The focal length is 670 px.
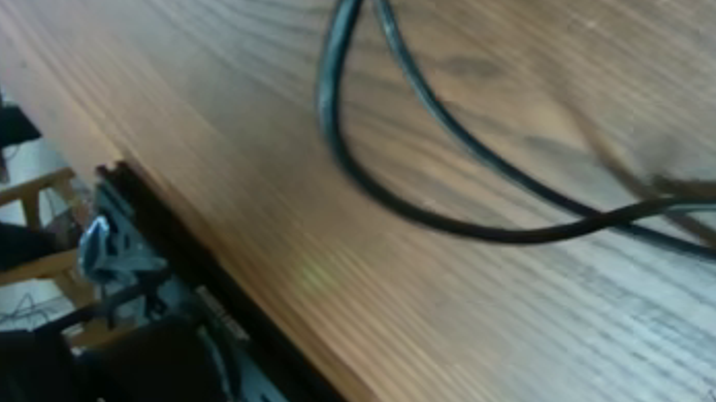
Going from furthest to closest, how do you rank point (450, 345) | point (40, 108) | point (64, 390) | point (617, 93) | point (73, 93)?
point (40, 108), point (73, 93), point (64, 390), point (450, 345), point (617, 93)

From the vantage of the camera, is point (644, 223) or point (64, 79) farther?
point (64, 79)

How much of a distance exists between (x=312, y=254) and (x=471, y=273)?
101mm

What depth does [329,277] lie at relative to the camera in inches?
13.27

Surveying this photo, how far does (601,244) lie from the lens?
220mm

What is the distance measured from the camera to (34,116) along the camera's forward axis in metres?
0.572

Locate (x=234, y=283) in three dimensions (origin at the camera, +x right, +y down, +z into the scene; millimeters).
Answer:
(-72, 49, 408)

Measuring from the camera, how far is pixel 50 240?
208.3cm

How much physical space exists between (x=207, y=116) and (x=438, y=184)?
0.540ft

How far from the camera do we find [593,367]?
0.773 feet

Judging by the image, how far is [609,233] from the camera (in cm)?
21.6

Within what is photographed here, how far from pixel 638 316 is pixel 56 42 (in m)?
0.442

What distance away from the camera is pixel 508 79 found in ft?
0.753

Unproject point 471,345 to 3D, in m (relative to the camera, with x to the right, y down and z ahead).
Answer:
(0.048, 0.061, 0.278)

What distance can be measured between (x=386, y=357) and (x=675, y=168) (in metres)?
0.173

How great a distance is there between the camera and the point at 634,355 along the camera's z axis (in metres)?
0.222

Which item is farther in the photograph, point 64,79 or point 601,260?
point 64,79

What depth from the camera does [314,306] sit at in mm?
353

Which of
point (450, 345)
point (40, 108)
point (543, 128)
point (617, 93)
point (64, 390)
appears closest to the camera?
point (617, 93)

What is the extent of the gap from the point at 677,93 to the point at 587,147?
35mm

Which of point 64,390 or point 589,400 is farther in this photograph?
point 64,390

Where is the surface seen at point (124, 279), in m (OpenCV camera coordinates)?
(-0.140, 0.048, 0.425)

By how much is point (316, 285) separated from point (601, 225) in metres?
0.178
